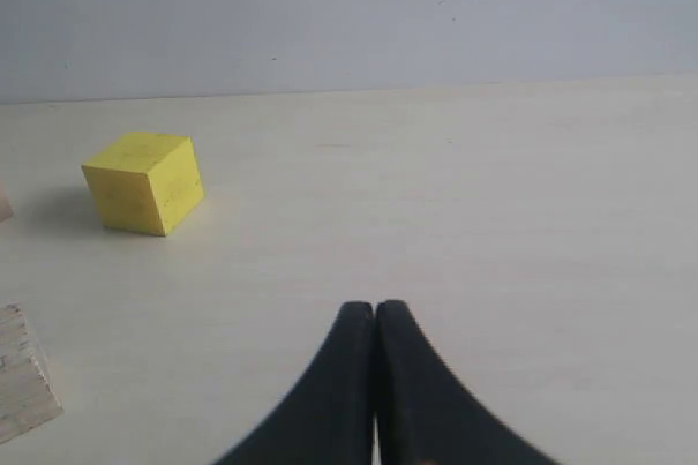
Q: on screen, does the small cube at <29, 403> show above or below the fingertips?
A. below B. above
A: A. below
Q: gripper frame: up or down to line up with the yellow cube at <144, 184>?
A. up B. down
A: B. down
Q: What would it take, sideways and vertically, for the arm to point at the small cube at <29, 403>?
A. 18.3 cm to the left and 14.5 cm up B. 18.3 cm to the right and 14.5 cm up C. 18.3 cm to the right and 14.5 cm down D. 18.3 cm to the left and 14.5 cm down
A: D. 18.3 cm to the left and 14.5 cm down
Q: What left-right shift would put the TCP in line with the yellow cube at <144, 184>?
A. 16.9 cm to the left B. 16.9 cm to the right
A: A. 16.9 cm to the left
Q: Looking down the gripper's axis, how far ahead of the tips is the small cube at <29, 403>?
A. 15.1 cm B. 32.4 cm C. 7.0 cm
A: A. 15.1 cm
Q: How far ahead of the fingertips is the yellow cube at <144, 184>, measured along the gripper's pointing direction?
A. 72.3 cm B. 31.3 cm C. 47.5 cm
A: B. 31.3 cm
